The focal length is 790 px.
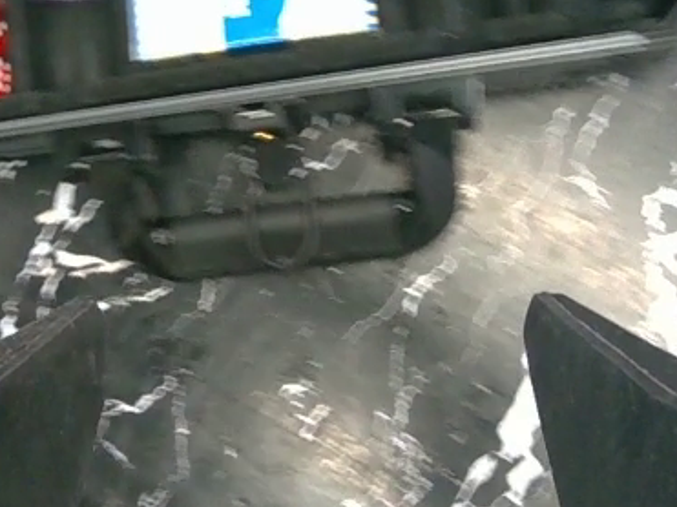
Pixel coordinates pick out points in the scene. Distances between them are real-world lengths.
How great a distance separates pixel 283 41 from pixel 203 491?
7.20 inches

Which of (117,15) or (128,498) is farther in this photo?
(128,498)

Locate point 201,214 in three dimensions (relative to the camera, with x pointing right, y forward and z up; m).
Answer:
(-0.054, 0.309, 0.016)

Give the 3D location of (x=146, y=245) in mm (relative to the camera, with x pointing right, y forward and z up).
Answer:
(-74, 306, 4)

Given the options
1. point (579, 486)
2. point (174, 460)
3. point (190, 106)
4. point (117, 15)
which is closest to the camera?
point (579, 486)

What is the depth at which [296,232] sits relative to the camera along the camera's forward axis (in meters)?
0.302

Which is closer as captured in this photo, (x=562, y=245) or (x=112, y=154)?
(x=112, y=154)

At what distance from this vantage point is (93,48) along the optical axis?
12.71 inches

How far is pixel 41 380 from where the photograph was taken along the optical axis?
115mm

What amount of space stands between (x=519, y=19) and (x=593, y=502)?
199 millimetres

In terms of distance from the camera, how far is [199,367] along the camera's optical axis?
1.076ft

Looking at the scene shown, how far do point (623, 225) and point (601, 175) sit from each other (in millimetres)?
21

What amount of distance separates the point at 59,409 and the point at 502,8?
0.233 metres

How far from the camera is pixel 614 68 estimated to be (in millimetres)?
312

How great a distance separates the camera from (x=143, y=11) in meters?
0.298

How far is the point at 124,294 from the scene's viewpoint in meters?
0.332

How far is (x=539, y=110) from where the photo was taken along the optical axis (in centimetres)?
31.5

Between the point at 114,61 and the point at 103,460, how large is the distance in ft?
0.544

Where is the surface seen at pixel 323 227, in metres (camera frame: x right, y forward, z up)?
(-0.006, 0.301, 0.010)

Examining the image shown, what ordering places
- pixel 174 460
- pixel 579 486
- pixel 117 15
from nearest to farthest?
1. pixel 579 486
2. pixel 117 15
3. pixel 174 460

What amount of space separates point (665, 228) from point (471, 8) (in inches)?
4.51

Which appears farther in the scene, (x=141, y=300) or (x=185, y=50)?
(x=141, y=300)

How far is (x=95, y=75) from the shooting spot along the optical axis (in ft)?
1.064
